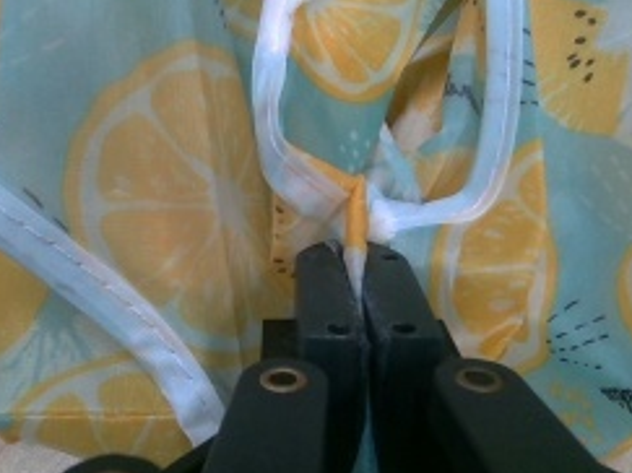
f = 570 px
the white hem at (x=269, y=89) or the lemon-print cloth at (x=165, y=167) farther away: white hem
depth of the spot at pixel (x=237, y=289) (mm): 106
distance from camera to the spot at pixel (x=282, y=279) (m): 0.12
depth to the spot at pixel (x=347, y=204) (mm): 117
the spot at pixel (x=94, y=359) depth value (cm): 10
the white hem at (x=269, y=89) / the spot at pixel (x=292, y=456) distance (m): 0.08
